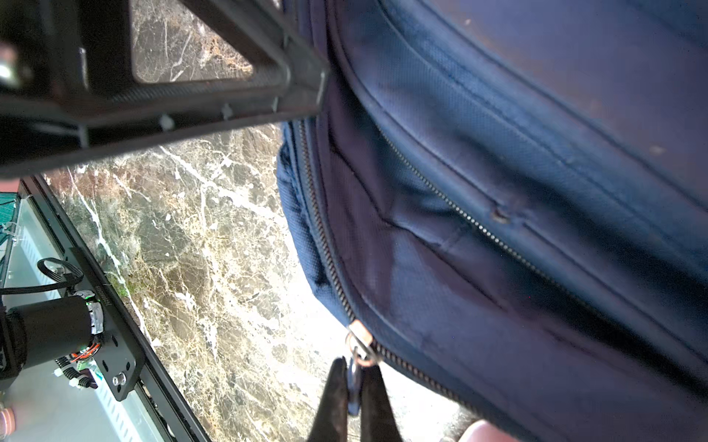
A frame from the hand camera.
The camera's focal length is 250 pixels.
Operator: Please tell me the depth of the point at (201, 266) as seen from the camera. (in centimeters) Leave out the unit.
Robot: 24.0
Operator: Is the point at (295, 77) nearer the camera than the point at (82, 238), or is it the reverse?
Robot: point at (295, 77)
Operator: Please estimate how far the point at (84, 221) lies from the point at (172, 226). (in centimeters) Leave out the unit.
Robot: 19.0
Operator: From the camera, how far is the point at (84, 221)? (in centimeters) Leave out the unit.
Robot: 33.3
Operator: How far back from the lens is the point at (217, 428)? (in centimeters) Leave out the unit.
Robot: 23.7
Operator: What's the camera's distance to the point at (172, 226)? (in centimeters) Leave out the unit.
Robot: 25.7
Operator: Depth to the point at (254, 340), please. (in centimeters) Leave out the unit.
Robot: 21.4
